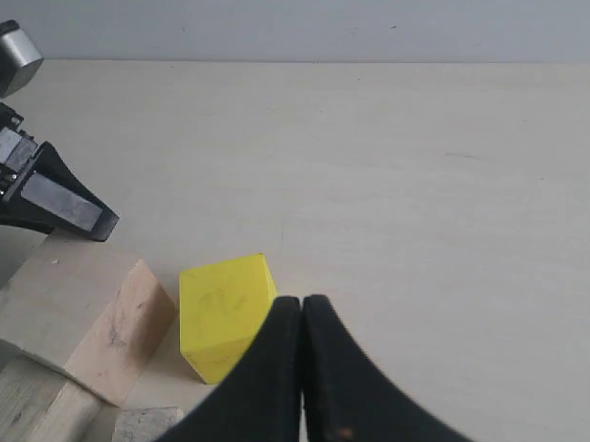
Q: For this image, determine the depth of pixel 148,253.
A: 42.1 cm.
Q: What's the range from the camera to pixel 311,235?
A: 40.7 cm.
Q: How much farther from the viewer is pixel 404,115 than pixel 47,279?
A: 16.3 cm.
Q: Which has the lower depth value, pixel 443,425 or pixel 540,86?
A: Pixel 443,425.
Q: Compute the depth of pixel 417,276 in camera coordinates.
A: 37.0 cm.
